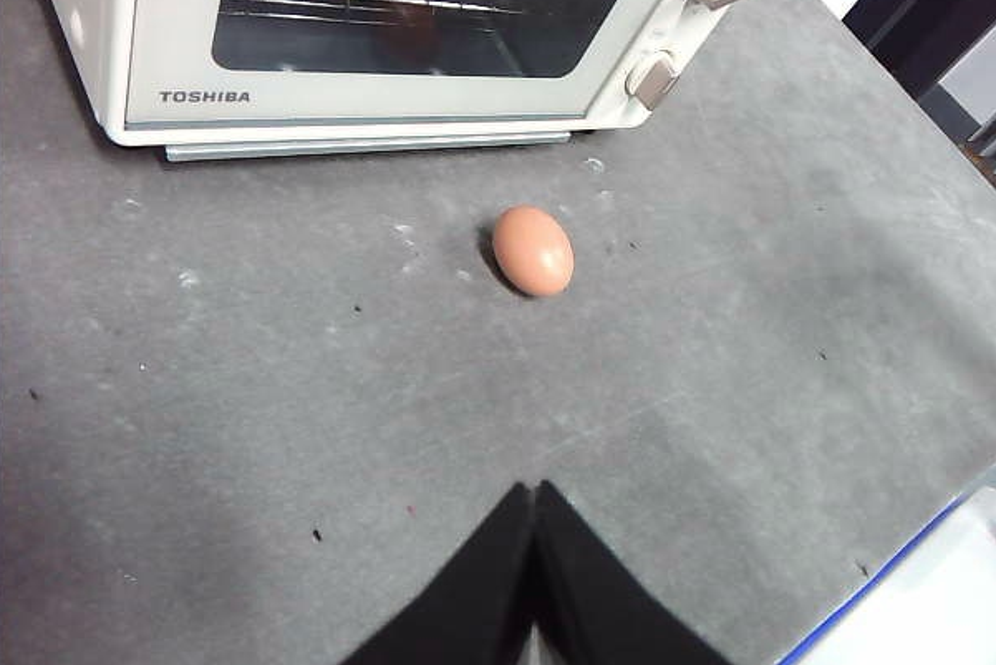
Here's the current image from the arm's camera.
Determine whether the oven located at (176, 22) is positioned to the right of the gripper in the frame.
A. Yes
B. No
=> B.
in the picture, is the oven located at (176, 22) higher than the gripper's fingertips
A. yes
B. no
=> A.
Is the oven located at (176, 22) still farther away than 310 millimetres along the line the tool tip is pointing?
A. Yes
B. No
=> B.
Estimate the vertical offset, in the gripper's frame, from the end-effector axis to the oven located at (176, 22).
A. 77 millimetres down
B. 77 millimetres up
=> B.
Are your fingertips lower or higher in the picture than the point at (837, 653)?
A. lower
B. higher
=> B.
